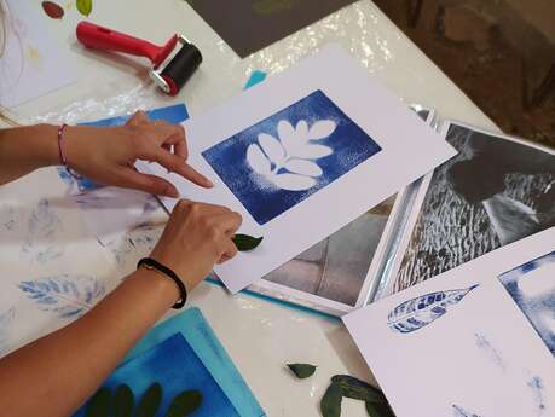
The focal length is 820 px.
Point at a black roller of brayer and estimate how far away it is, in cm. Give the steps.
Pixel: (181, 68)
Opposite edges: (169, 93), (195, 46)
Size in pixels = √((195 - 169)² + (93 - 46)²) = 54 px
Physical size ≈ 5.6 cm
Depth = focal length × physical size / size in pixels = 820 × 5.6 / 54 = 85.0 cm
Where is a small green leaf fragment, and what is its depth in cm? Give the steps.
Pixel: (358, 389)
Opposite edges: (331, 378), (386, 401)
Size in pixels = √((386 - 331)² + (401 - 378)²) = 60 px
Physical size ≈ 5.2 cm
Depth = focal length × physical size / size in pixels = 820 × 5.2 / 60 = 71.1 cm
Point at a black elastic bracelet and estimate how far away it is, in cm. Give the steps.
Pixel: (169, 274)
Opposite edges: (145, 258), (186, 300)
Size in pixels = √((186 - 145)² + (300 - 258)²) = 59 px
Physical size ≈ 5.1 cm
Depth = focal length × physical size / size in pixels = 820 × 5.1 / 59 = 70.9 cm
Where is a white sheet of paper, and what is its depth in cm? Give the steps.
Pixel: (336, 192)
Opposite edges: (167, 207), (406, 108)
Size in pixels = √((406 - 167)² + (207 - 108)²) = 259 px
Physical size ≈ 26.2 cm
Depth = focal length × physical size / size in pixels = 820 × 26.2 / 259 = 82.9 cm
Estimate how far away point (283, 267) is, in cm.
75.9
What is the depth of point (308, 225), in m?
0.778
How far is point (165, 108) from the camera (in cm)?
85.2
